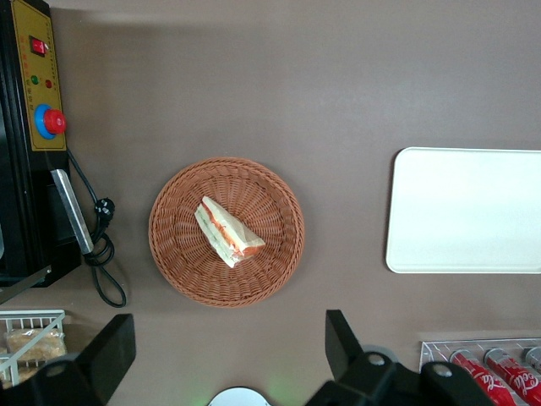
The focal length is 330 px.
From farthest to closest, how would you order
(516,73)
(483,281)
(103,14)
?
(483,281), (516,73), (103,14)

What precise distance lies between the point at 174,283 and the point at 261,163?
0.29m

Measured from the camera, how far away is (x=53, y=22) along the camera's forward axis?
59.0 cm

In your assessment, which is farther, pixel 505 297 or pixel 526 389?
pixel 505 297

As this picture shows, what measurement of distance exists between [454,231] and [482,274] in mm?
124

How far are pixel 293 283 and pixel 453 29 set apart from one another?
0.59 m

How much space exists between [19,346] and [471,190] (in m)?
0.99

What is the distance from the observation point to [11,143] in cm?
49.0

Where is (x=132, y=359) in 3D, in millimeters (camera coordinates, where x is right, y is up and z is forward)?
(-60, -66, 140)

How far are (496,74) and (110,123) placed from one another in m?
0.76

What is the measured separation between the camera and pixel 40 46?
1.779ft

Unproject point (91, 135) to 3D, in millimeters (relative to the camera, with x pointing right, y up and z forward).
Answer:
(-349, 138, 629)

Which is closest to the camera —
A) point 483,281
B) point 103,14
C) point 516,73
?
point 103,14

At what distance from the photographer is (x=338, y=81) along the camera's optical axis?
62.8 centimetres

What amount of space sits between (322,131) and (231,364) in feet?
1.78

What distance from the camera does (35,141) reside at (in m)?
0.53

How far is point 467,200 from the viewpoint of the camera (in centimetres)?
68.0

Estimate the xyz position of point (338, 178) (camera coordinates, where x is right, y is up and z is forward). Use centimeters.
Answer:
(13.3, 5.7, 66.3)

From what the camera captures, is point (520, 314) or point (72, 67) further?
point (520, 314)

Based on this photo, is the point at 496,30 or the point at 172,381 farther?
the point at 172,381

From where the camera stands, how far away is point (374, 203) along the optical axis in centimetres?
67.6

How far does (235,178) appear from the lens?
0.64m

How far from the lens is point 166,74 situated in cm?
61.4
